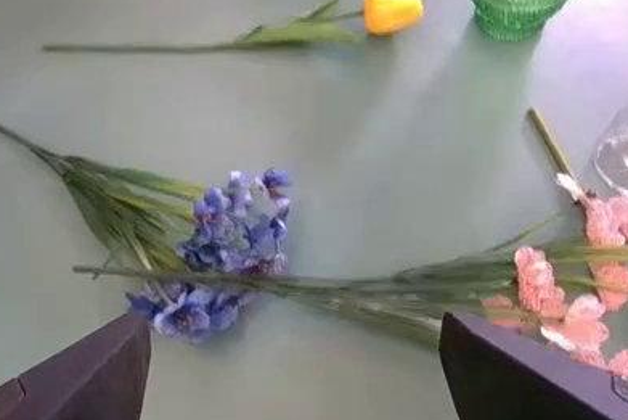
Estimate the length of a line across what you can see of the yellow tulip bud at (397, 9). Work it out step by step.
Physical size ≈ 4.5 cm
Endpoints: (363, 9), (423, 9)
Apparent size = 423 - 363 = 60 px
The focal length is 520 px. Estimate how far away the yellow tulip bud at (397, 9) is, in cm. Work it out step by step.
Distance from the camera = focal length * physical size / apparent size = 520 * 4.5 / 60 = 39.0 cm
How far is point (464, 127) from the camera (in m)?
0.366
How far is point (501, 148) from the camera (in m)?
0.353
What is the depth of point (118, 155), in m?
0.399
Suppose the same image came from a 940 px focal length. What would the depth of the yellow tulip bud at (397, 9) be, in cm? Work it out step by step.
Distance from the camera = focal length * physical size / apparent size = 940 * 4.5 / 60 = 70.5 cm
